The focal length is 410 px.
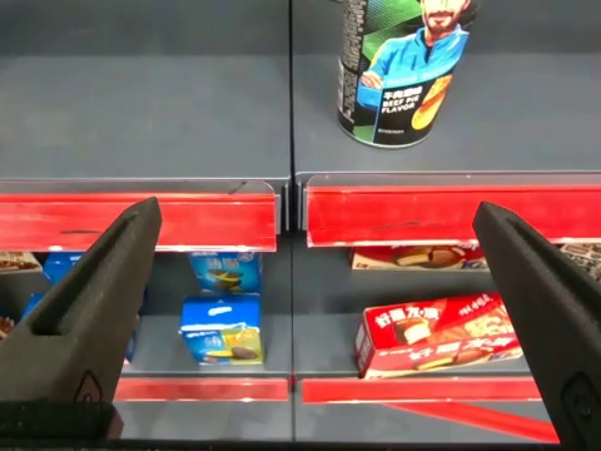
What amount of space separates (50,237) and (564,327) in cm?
27.9

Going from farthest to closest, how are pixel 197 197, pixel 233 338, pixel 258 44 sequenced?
pixel 233 338
pixel 258 44
pixel 197 197

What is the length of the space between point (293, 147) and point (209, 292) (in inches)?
14.97

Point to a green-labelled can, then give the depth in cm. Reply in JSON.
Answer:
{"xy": [400, 63], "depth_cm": 23.4}

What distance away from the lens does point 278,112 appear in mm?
296

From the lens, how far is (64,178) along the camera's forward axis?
25.3 cm

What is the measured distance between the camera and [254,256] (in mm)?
547

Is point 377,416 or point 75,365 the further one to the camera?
point 377,416

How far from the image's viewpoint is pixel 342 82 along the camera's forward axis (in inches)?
10.28

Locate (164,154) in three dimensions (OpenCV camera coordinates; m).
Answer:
(-0.090, -0.047, 0.268)

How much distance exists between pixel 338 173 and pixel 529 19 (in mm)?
263

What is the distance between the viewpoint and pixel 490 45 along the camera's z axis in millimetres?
351

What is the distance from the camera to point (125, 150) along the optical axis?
270 mm

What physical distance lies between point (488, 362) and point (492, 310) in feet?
0.34

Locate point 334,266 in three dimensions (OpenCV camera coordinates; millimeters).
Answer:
(55, 66, 667)

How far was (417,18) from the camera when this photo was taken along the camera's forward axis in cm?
21.3

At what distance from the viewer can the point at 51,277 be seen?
0.54 m
